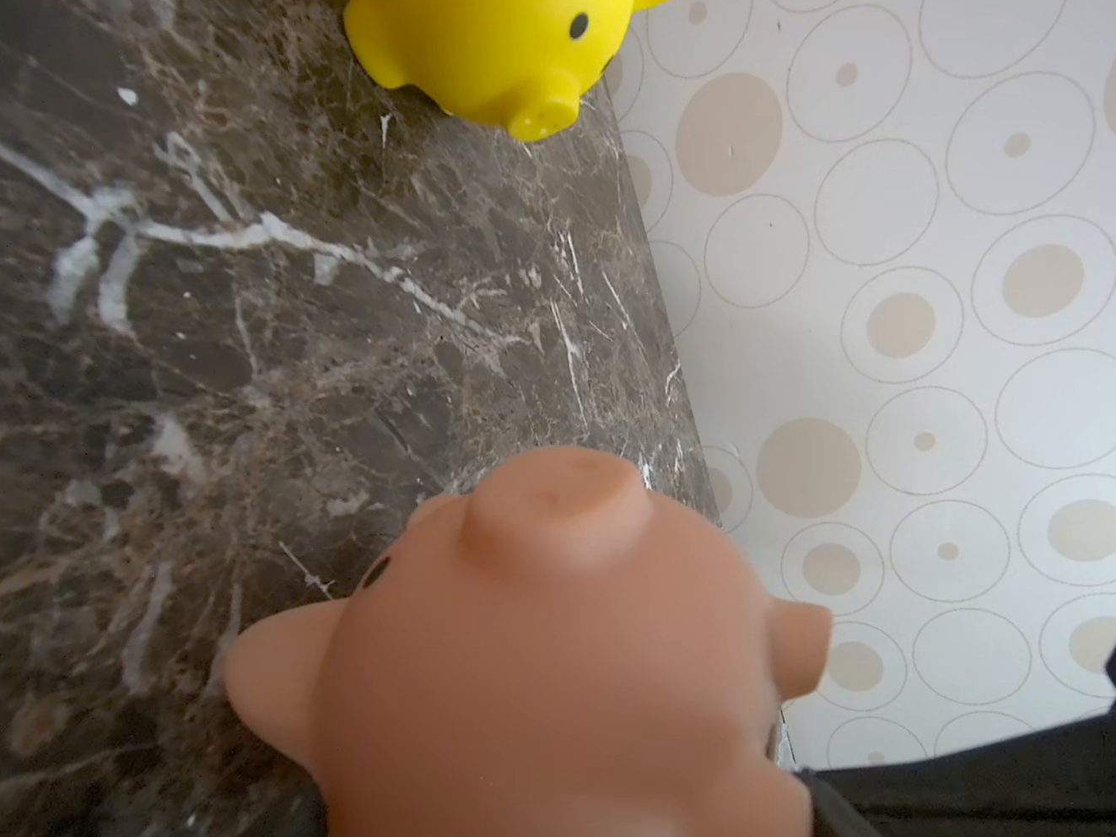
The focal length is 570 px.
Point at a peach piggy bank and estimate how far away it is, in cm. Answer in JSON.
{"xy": [523, 710], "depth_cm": 8.4}
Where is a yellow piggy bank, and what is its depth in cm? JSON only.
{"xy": [506, 52], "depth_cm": 19.3}
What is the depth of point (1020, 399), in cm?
54.1
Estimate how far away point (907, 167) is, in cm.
53.3
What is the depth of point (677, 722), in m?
0.085
